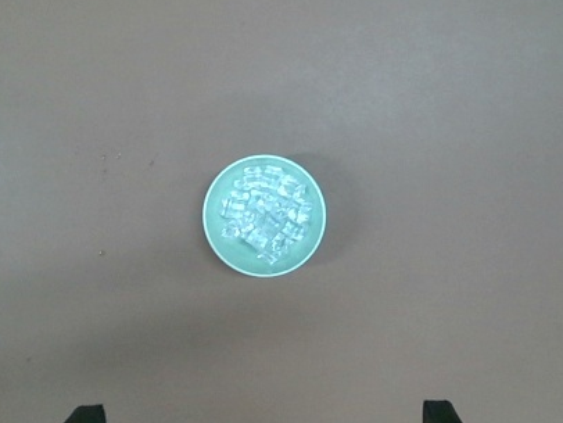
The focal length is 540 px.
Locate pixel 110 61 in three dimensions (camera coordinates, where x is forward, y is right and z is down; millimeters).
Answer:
(630, -198, -174)

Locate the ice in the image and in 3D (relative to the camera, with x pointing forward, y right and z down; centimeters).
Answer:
(266, 211), at (61.3, -1.6, 0.0)

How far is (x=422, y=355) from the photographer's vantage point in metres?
0.65

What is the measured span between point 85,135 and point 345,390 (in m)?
0.44

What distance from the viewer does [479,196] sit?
0.63 metres

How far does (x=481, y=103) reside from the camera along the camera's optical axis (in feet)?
2.02

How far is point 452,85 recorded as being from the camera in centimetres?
61.6

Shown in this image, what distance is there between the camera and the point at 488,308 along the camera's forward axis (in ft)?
2.10

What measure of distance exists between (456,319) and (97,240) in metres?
0.45

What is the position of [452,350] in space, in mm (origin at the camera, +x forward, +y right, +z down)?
(649, 211, 170)

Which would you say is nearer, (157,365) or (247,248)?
(247,248)

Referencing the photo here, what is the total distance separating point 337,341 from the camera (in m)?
0.65

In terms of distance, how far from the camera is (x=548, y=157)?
2.032 ft

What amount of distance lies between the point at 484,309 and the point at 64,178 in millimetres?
530

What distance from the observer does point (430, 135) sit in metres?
0.62

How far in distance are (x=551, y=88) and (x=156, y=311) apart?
0.54 m

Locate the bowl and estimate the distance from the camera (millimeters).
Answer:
(212,215), 611 millimeters
